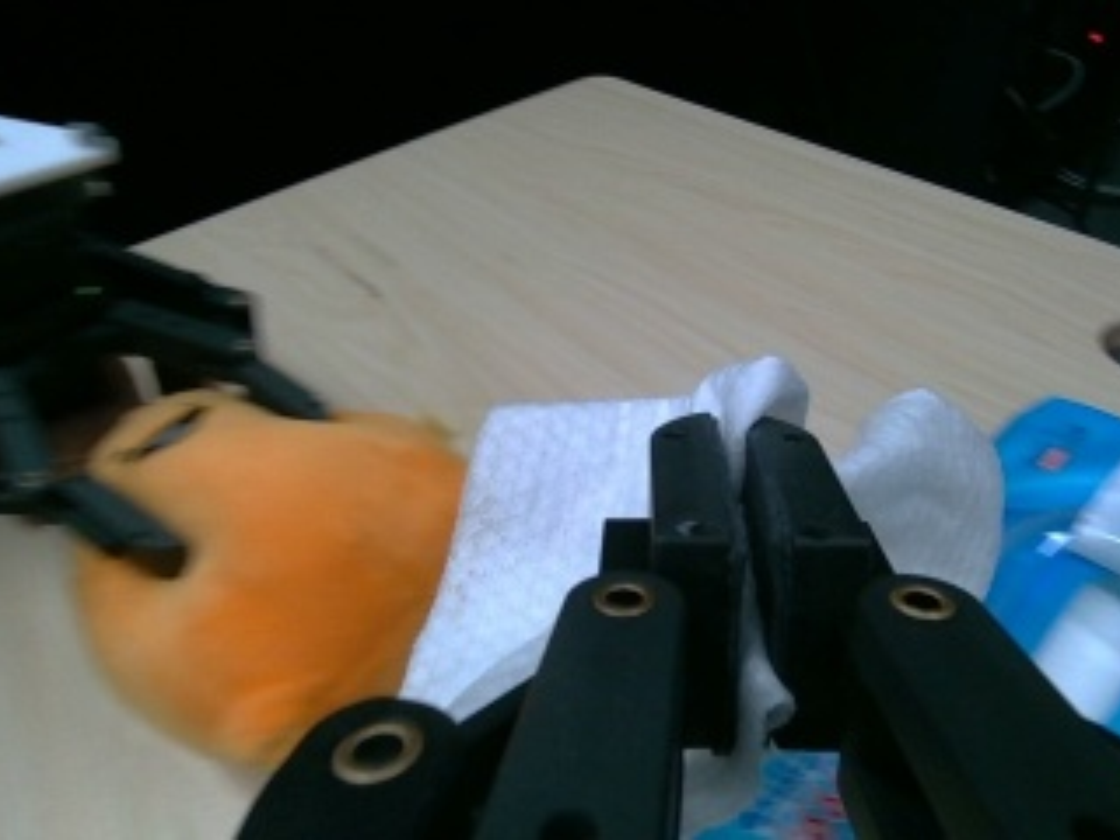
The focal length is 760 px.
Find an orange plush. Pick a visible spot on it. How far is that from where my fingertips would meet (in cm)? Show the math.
Where the fingertips would meet: at (710, 464), depth ~ 11.2 cm
Orange plush: at (239, 645), depth ~ 20.5 cm
Ahead = object depth - fingertip depth = 20.5 - 11.2 = 9.3 cm
Right of the fingertips ~ -12.0 cm
Down from the fingertips ~ 5.5 cm
Straight-line distance = sqrt(ahead**2 + right**2 + down**2) = sqrt(9.3**2 + (-12.0)**2 + 5.5**2) = 16.1 cm
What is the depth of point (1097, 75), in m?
1.576
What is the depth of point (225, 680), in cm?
20.4
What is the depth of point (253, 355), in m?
0.275
